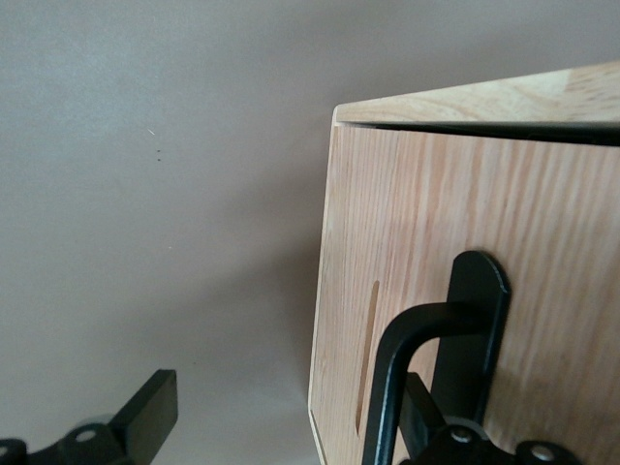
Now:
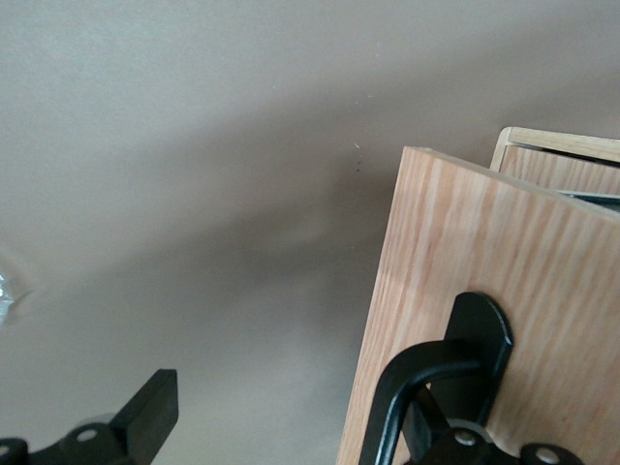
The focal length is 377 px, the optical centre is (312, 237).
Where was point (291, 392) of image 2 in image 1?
hidden
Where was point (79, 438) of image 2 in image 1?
on the gripper
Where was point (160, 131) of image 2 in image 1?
out of view
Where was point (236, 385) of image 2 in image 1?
[55, 405]
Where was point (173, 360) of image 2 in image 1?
out of view
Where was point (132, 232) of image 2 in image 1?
out of view
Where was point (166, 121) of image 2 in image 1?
out of view
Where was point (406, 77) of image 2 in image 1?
[194, 52]
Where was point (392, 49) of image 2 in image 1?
[170, 21]
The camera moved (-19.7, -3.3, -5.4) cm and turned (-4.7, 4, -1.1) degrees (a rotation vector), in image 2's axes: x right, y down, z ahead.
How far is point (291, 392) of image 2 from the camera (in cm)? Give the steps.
In image 1: hidden, so can't triangulate
Depth ~ 44.1 cm
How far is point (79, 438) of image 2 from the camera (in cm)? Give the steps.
In image 1: it moves with the camera, so can't triangulate
Depth ~ 9.9 cm
